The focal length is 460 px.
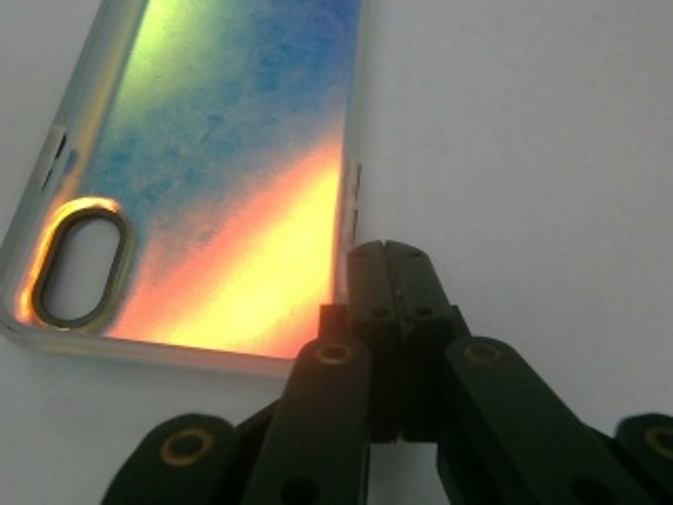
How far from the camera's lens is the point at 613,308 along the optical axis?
0.122 m

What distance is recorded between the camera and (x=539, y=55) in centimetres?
14.9

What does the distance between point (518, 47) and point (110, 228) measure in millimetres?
136

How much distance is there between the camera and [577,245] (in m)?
0.127

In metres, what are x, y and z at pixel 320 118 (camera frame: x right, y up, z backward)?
(-0.005, 0.039, -0.132)

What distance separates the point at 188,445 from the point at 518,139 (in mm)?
124

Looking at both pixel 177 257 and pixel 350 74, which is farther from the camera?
pixel 350 74

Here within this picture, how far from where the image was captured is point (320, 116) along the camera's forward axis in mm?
132

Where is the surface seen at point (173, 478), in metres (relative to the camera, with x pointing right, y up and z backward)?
(-0.018, -0.025, -0.050)

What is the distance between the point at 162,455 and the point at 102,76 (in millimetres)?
116

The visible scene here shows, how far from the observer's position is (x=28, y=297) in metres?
0.108

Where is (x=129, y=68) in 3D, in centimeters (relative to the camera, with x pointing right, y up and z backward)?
(-6.0, 5.3, -13.1)

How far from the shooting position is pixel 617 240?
5.07 inches

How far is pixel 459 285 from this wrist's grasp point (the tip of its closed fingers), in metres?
0.023

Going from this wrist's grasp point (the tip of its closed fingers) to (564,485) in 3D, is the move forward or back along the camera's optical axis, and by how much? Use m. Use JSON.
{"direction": "back", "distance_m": 0.069}

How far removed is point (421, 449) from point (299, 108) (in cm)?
9.5

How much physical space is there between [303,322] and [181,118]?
6.7 centimetres

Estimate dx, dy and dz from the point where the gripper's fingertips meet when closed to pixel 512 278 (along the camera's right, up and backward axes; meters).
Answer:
(0.037, 0.001, -0.009)

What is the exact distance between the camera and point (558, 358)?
116 mm

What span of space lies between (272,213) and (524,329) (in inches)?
2.85

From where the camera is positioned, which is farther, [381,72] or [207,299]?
[381,72]

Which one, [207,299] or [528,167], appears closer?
[207,299]

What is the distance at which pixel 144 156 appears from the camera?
0.402ft

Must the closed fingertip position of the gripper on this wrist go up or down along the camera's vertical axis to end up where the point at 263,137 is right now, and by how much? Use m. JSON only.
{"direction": "up", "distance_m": 0.040}

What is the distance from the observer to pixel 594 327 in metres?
0.120
